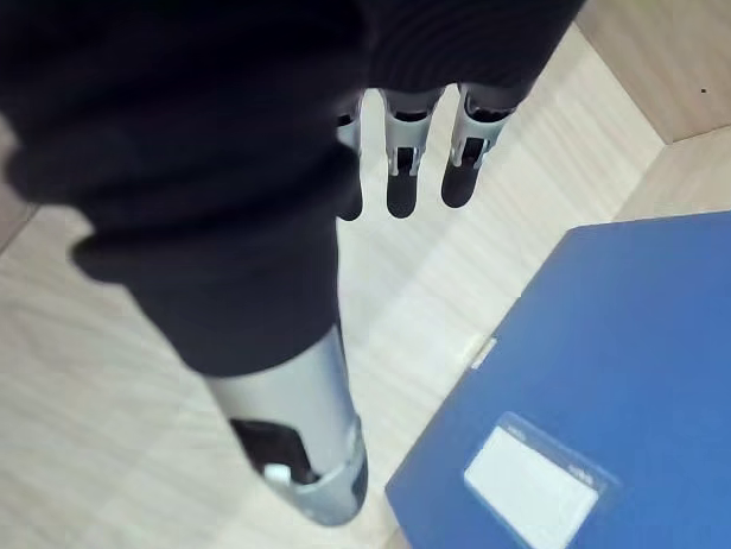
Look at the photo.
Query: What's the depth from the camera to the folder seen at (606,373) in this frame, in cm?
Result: 22.5 cm
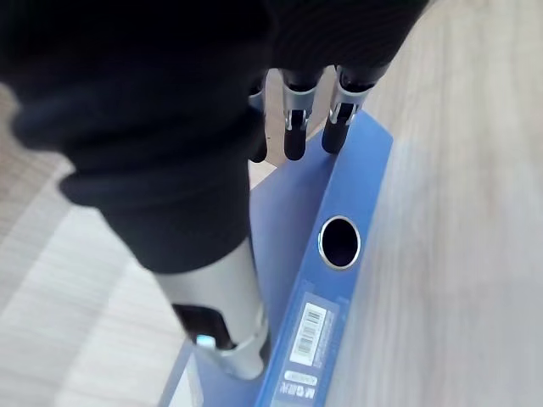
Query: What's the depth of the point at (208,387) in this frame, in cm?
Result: 14.5 cm
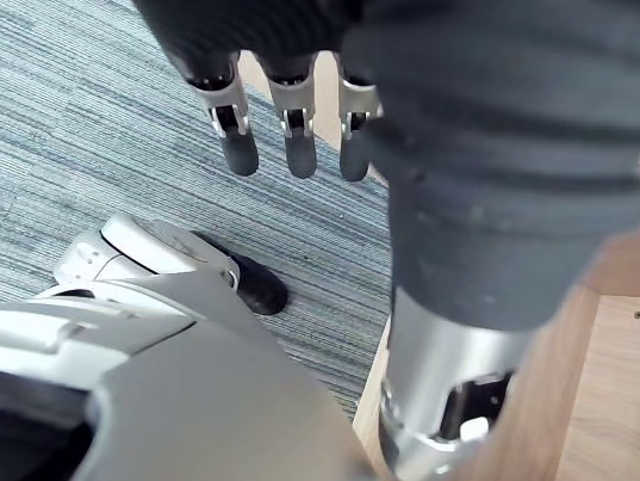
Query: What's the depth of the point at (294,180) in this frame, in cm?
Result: 60.4 cm
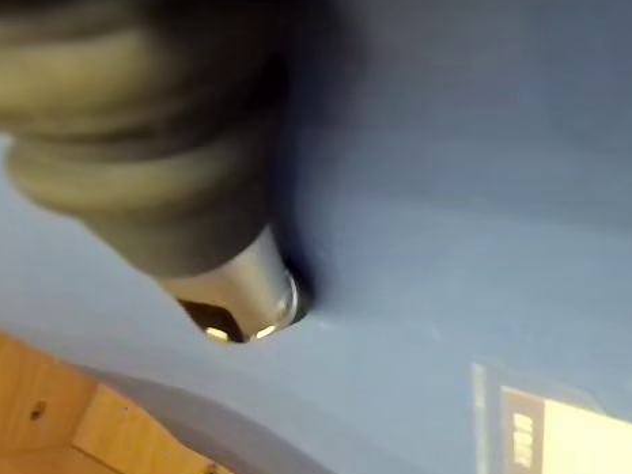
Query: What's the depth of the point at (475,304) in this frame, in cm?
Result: 6.6 cm
